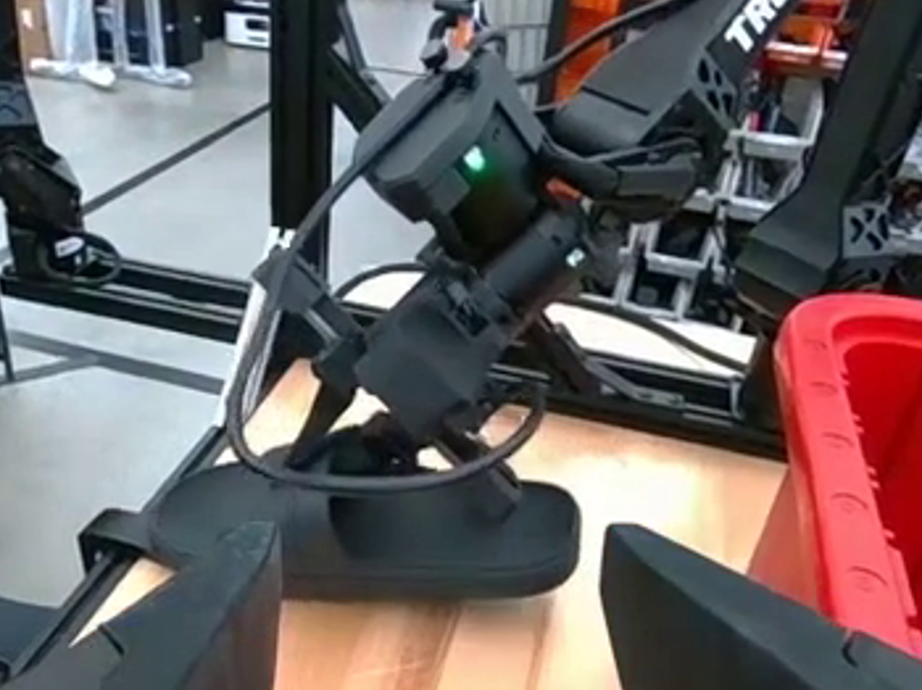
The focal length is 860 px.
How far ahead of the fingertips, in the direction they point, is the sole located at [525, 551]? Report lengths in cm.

29.1 cm

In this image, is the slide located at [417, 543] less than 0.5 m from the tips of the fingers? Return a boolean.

True

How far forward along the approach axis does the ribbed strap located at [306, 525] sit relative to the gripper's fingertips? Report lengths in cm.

29.8 cm

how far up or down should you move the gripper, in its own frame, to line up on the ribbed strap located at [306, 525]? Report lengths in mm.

152 mm down

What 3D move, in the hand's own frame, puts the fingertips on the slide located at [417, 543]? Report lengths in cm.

2.0 cm to the right; 16.3 cm down; 29.7 cm forward

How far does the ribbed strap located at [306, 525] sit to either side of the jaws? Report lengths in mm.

37 mm to the left

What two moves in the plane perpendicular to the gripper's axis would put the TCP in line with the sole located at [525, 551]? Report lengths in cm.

7.5 cm to the right; 16.4 cm down

